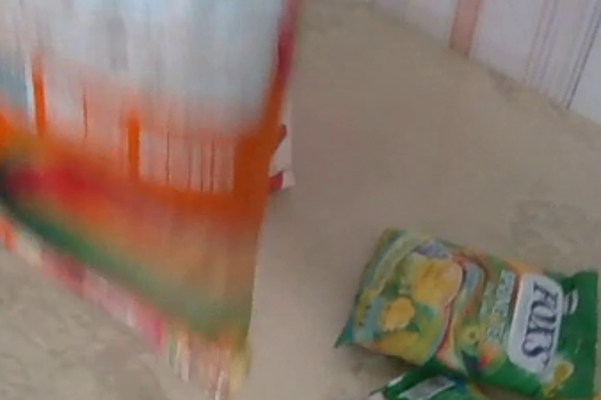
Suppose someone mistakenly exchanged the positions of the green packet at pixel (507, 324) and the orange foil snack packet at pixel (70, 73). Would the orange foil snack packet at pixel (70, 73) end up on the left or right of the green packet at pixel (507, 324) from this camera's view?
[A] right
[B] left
[A]

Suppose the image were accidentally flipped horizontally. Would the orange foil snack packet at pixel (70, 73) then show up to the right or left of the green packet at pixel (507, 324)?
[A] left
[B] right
[B]

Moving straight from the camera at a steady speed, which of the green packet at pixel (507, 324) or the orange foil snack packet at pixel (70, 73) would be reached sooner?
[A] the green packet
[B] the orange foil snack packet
[B]

